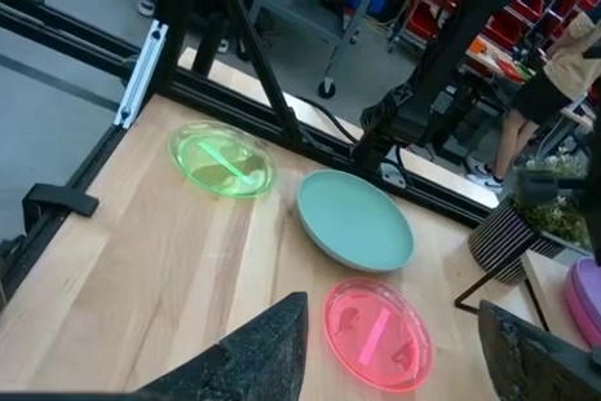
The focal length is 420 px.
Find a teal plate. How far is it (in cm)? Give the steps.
Location: (354, 221)
Endpoints: (300, 186), (408, 258)
Span in the image = sqrt((408 - 300)**2 + (258 - 186)**2) = 130 px
Real span ~ 19.0 cm
Depth = focal length * real span / span in the image = 420 * 19.0 / 130 = 61.4 cm
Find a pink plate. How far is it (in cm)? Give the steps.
Location: (375, 329)
Endpoints: (331, 290), (423, 381)
Span in the image = sqrt((423 - 331)**2 + (381 - 290)**2) = 129 px
Real span ~ 15.8 cm
Depth = focal length * real span / span in the image = 420 * 15.8 / 129 = 51.4 cm
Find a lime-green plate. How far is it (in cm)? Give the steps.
Location: (222, 159)
Endpoints: (173, 134), (271, 184)
Span in the image = sqrt((271 - 173)**2 + (184 - 134)**2) = 110 px
Real span ~ 15.2 cm
Depth = focal length * real span / span in the image = 420 * 15.2 / 110 = 58.0 cm
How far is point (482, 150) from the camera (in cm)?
350.2
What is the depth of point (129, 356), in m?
0.370
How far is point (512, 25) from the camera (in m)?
3.510
